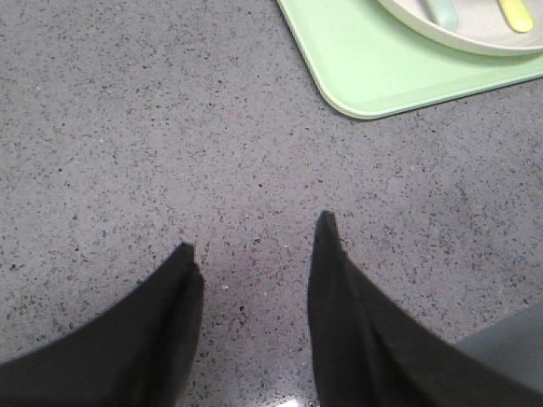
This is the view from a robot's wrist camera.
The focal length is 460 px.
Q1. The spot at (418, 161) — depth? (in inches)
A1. 12.9 in

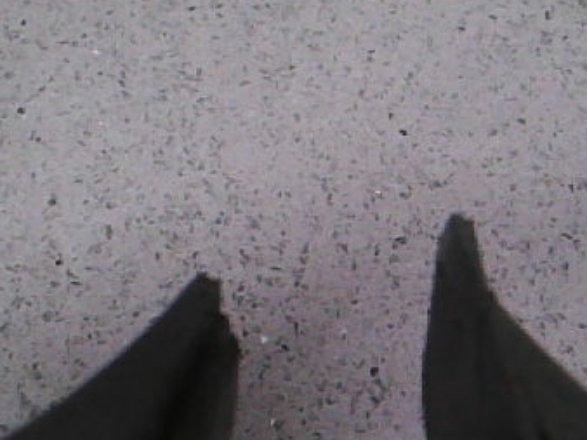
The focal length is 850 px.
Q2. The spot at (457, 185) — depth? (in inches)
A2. 10.9 in

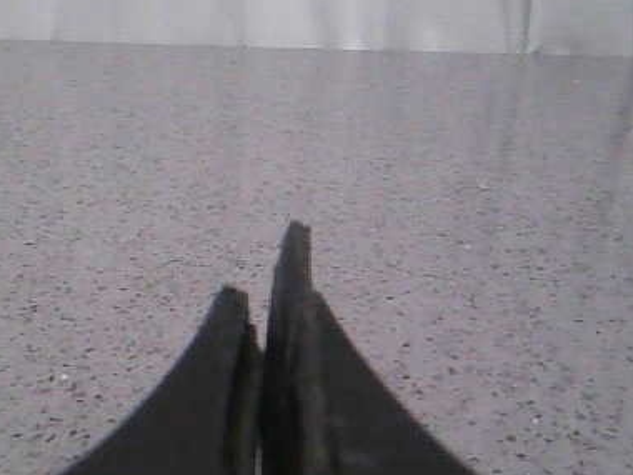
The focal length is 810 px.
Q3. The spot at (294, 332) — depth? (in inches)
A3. 4.0 in

